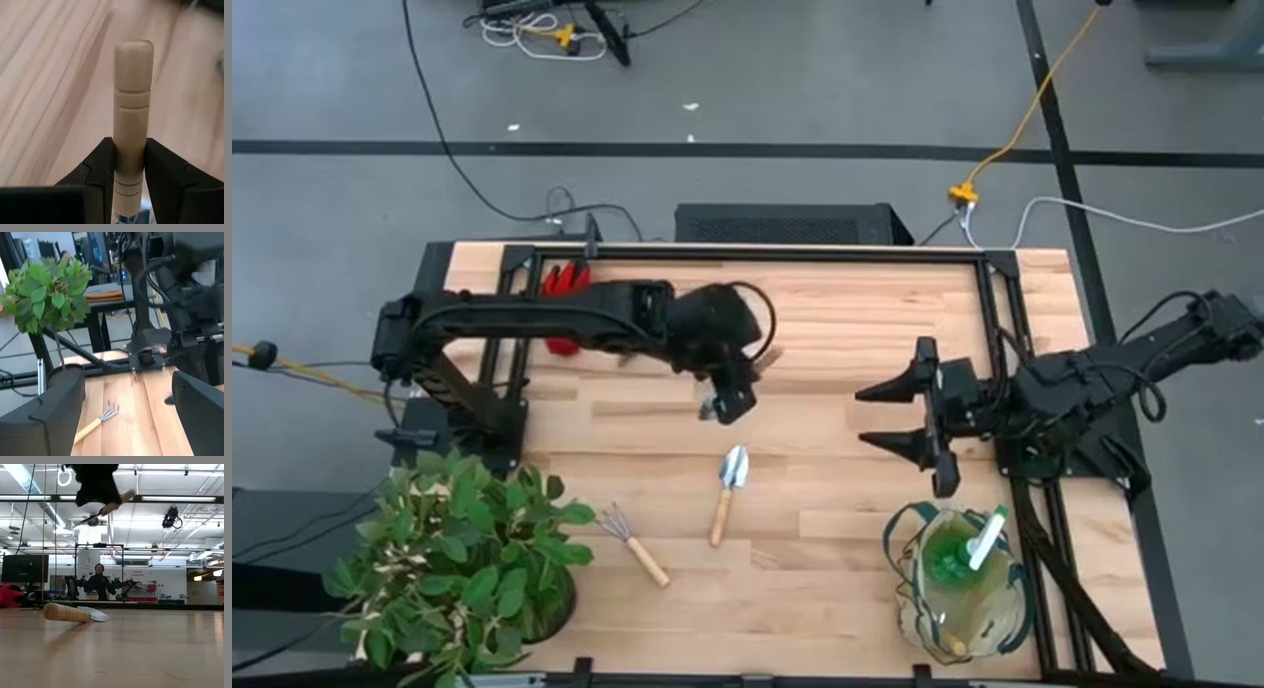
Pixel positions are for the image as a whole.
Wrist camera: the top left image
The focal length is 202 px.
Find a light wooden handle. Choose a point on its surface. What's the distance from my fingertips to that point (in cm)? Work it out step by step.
Where the fingertips would meet: at (129, 149), depth: about 11.0 cm
Light wooden handle: at (132, 93), depth: about 8.4 cm
Forward = object depth - fingertip depth = 8.4 - 11.0 = -2.6 cm
Right of the fingertips: about -0.1 cm
Down from the fingertips: about -2.7 cm
Distance = sqrt(forward^2 + right^2 + down^2) = sqrt((-2.6)^2 + (-0.1)^2 + (-2.7)^2) = 3.7 cm
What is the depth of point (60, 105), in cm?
34.0
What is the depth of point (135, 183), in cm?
10.2
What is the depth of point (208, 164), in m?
0.36
